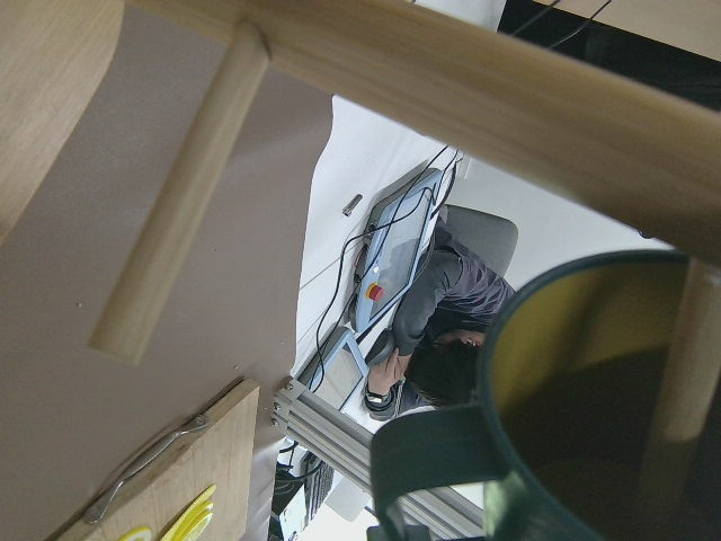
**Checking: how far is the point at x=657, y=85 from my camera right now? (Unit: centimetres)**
110 centimetres

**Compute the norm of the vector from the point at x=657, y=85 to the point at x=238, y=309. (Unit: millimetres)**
1072 millimetres

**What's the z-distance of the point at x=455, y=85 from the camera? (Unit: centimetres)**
10 centimetres

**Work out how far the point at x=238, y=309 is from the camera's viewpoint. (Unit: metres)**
0.44 metres

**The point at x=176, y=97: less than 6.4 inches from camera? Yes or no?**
no

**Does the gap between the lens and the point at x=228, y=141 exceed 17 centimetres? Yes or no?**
no

